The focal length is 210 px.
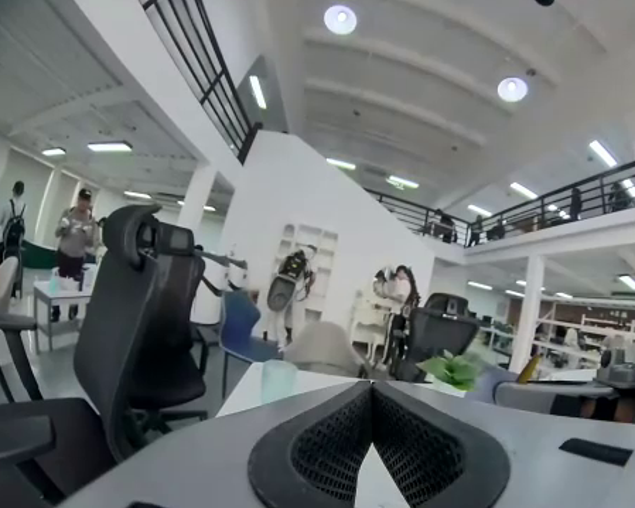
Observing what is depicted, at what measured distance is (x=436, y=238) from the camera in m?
5.33

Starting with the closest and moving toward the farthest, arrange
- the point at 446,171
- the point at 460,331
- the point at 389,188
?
the point at 460,331 → the point at 446,171 → the point at 389,188

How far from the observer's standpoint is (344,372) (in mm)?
1151

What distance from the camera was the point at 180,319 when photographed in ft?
3.66

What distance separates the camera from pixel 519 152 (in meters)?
3.93

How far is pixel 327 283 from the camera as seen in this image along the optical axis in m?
3.48

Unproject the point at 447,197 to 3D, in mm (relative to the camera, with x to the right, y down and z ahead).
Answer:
(4761, -2256, 6995)

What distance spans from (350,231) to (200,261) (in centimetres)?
274.0

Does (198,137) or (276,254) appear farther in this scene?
(276,254)

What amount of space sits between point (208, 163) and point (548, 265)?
650.7cm

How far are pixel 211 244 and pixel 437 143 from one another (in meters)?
6.78

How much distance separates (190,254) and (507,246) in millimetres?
5179

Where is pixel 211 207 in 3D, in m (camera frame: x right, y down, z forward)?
(-2.608, -1.155, 5.187)

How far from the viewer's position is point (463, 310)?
119.9 centimetres

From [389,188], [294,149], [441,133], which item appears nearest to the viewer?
[294,149]

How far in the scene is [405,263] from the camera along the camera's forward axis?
12.014 ft

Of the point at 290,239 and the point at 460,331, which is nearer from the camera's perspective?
the point at 460,331

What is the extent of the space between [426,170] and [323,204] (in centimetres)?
491.7

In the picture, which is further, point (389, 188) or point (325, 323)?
point (389, 188)

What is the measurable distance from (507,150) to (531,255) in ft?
11.35

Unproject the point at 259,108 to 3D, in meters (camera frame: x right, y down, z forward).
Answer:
(-1.741, -4.046, 5.547)

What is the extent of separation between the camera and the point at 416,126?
5.13m

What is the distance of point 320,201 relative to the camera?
371.9 cm
